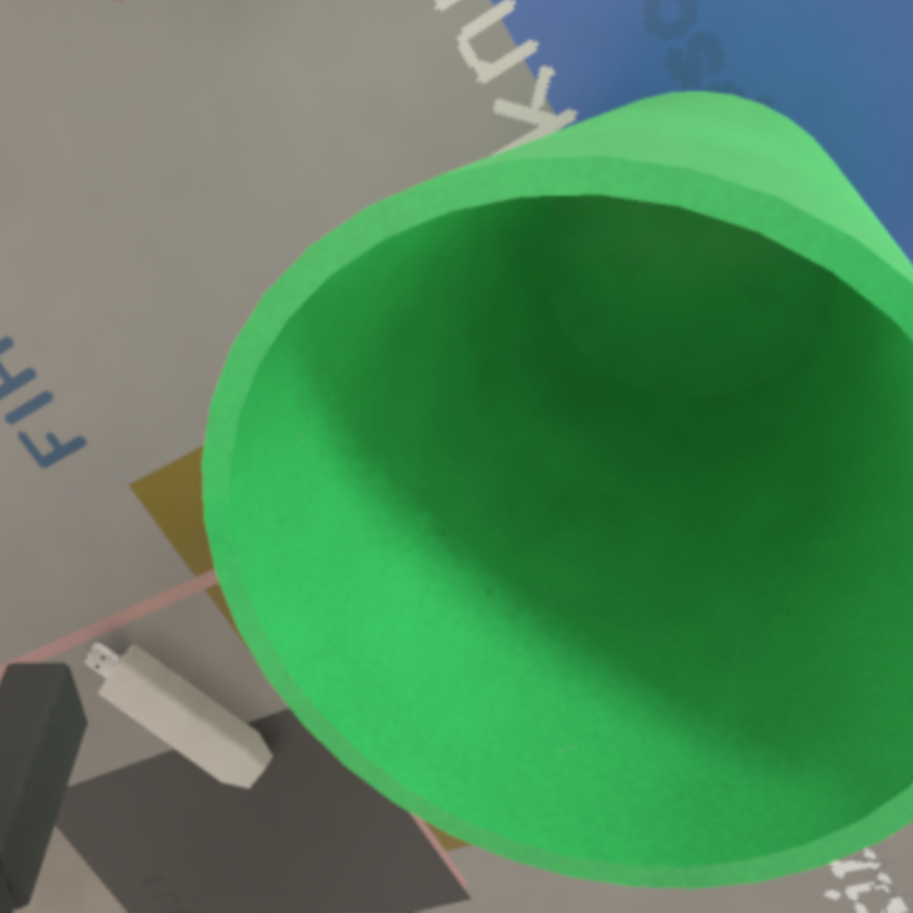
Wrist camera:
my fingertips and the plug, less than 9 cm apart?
No.
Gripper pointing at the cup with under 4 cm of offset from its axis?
Yes.
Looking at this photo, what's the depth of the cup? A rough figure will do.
17 cm.
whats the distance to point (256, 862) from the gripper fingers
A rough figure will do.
21 cm.
